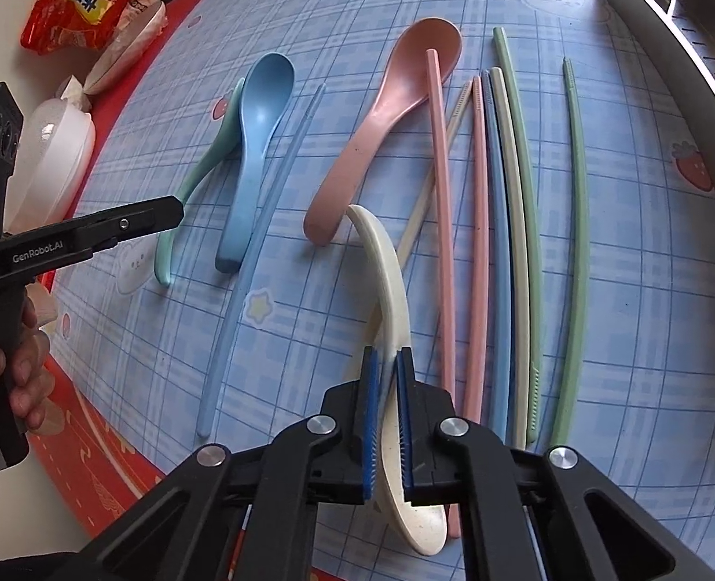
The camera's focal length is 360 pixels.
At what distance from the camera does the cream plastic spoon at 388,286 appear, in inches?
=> ~5.3 in
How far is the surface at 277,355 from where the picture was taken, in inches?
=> ~6.8 in
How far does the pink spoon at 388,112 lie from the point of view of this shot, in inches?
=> ~6.3 in
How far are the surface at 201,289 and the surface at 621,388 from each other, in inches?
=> ~8.8 in
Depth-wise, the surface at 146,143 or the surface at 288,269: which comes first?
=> the surface at 288,269
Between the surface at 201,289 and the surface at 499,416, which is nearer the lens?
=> the surface at 499,416
